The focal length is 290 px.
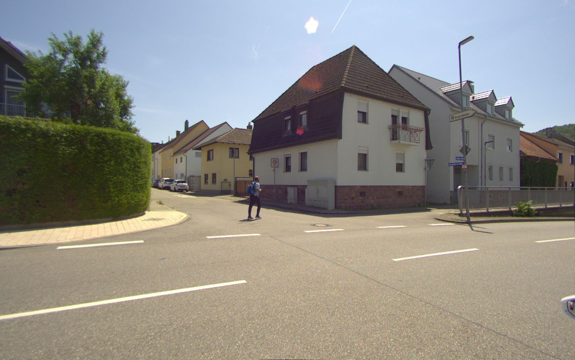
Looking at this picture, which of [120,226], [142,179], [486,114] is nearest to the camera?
[120,226]

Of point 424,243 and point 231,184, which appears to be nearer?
point 424,243

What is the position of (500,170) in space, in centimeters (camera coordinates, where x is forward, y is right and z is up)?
(2941, 2107, 113)

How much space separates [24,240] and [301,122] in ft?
53.7

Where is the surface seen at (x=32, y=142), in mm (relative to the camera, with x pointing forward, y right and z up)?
(7655, -6680, 975)

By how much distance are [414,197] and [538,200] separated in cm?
764

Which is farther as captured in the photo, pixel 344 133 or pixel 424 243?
pixel 344 133

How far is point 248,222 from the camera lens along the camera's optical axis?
10578 mm

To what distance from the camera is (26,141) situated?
754cm

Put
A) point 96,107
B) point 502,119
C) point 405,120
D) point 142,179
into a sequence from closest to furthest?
point 142,179 < point 96,107 < point 405,120 < point 502,119

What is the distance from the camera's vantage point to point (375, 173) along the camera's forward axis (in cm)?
1917

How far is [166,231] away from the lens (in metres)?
8.11

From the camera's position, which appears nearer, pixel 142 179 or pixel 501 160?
pixel 142 179

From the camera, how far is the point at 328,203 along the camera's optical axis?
56.2 ft

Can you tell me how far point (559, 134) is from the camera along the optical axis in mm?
49958

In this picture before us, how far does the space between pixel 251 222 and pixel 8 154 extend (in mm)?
6889

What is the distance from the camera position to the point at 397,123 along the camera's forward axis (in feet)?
66.9

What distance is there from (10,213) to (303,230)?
301 inches

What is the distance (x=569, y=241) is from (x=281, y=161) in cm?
1632

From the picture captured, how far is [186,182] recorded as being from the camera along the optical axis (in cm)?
3829

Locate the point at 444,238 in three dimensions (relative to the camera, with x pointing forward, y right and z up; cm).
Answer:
(830, 437, -151)

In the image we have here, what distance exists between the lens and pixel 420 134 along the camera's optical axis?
861 inches

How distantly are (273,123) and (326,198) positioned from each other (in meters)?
8.76
